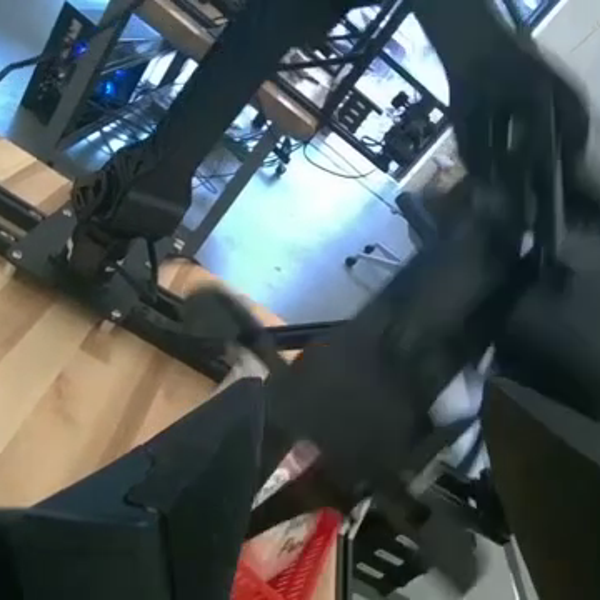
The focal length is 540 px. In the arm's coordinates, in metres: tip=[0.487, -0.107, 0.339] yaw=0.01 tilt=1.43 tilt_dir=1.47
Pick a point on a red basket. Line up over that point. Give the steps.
Red basket: pixel (295, 550)
Spot straight below the gripper: below the picture
Gap right in the picture ≈ 0.165 m
Gap up in the picture ≈ 0.202 m
Picture right, in the arm's axes = (cos(yaw), sin(yaw)) = (cos(0.01), sin(0.01)) = (1.000, 0.010)
Picture up, in the arm's axes = (-sin(yaw), cos(yaw)) = (-0.010, 1.000)
Move = gap right · picture right + gap up · picture up = 0.165 · (1.000, 0.010) + 0.202 · (-0.010, 1.000) = (0.163, 0.204) m
Goal = tip + move = (0.487, -0.107) + (0.163, 0.204) = (0.650, 0.097) m
Distance to move = √(0.163² + 0.204²) = 0.261 m
Lined up already (within 0.02 m)? 0.261 ≥ 0.02, so no
